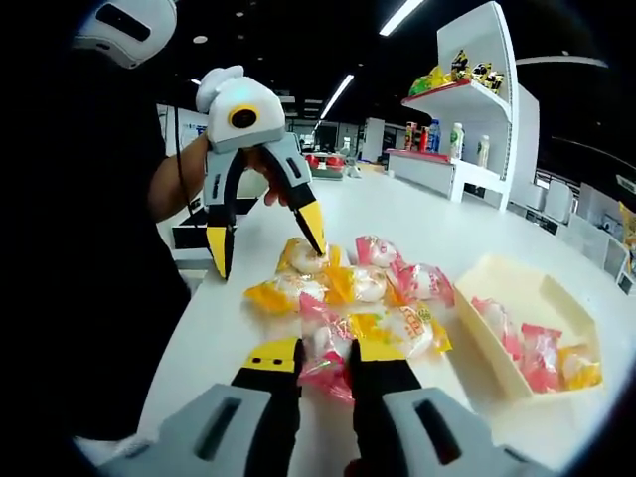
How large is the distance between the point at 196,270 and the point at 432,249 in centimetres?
41.2

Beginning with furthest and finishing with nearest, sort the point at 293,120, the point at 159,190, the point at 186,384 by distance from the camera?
the point at 293,120
the point at 159,190
the point at 186,384

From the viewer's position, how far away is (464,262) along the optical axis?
24.8cm

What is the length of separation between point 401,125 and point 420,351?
21.666 ft

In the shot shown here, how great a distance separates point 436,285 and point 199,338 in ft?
0.658

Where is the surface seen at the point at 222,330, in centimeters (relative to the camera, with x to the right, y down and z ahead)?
(-7.6, 6.6, 12.7)

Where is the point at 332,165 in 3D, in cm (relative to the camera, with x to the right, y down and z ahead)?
(1.9, -29.5, 79.6)

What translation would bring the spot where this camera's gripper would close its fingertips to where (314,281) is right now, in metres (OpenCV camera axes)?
(-0.022, -0.022, 0.036)

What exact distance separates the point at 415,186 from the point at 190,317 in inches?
38.90

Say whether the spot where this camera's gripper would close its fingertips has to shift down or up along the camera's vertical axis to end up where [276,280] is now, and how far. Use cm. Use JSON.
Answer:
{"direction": "up", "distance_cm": 2.4}

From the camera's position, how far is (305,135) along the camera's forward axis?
5.558 metres

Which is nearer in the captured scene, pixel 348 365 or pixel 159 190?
pixel 348 365

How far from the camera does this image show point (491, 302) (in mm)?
120

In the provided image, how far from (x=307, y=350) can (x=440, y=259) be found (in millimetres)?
225

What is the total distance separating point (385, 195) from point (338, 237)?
0.379m

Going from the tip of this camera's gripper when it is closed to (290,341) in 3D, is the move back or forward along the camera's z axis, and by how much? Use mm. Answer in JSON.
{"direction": "back", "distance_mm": 31}

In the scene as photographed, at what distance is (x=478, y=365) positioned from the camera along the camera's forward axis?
10.3cm

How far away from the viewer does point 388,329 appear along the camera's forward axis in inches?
4.89

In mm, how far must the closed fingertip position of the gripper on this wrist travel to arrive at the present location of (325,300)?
34

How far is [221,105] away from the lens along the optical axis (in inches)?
5.49

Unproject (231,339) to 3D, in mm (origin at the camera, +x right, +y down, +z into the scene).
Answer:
(-67, 69, 122)

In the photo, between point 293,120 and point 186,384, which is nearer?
point 186,384

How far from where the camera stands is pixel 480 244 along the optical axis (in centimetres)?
31.3

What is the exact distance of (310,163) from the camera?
78.3 cm

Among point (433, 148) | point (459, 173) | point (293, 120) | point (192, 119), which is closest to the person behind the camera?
point (459, 173)

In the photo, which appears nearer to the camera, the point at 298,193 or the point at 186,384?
the point at 186,384

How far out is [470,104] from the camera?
0.674m
